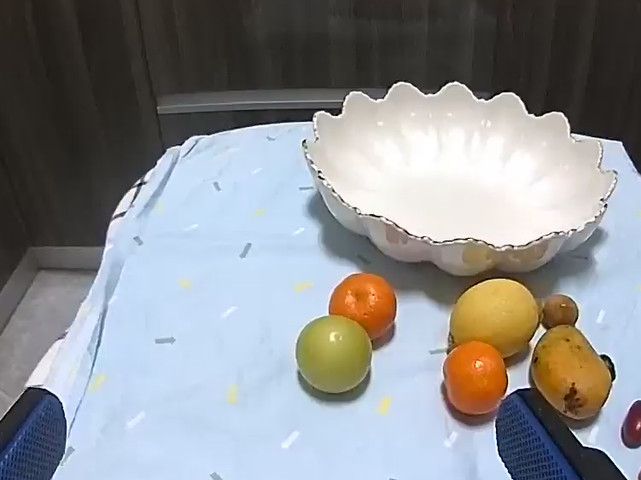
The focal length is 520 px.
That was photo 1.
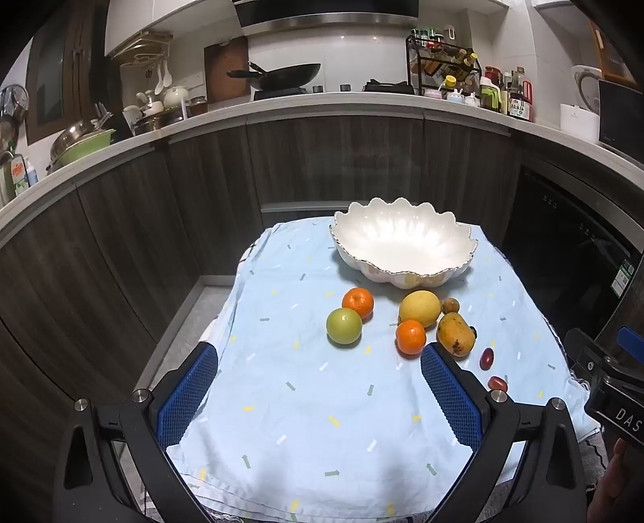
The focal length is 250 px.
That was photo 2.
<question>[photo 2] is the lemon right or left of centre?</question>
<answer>right</answer>
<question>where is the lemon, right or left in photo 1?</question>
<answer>right</answer>
